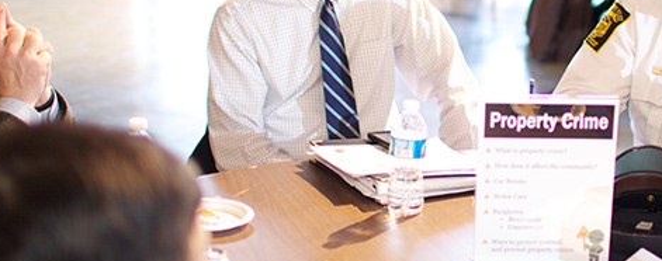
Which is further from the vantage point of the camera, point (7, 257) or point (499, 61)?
point (499, 61)

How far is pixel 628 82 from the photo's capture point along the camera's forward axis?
2.47 metres

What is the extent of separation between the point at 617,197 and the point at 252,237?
65 centimetres

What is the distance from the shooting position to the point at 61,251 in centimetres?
85

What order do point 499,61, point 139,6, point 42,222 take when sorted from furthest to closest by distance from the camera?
point 139,6 → point 499,61 → point 42,222

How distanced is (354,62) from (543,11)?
10.9ft

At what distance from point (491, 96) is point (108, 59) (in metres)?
4.51

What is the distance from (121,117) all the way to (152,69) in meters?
0.87

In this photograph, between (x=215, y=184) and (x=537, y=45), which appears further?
(x=537, y=45)

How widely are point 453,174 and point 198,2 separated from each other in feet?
18.3

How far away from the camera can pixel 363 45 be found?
2808 mm

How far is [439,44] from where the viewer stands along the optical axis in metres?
2.86

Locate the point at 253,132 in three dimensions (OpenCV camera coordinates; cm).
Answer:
(-19, 0, 256)

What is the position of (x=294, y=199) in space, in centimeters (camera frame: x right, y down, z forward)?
(-7, 13, 200)

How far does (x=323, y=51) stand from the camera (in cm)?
271

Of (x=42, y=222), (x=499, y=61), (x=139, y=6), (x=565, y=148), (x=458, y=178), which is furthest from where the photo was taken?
(x=139, y=6)

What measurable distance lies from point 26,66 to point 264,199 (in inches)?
21.4

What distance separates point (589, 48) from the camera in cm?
250

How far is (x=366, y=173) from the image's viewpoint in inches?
78.7

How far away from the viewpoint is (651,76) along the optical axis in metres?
2.43

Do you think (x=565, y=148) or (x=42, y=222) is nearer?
(x=42, y=222)

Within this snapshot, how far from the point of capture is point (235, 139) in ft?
8.40

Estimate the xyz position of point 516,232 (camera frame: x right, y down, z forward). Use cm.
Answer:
(30, 17, 166)
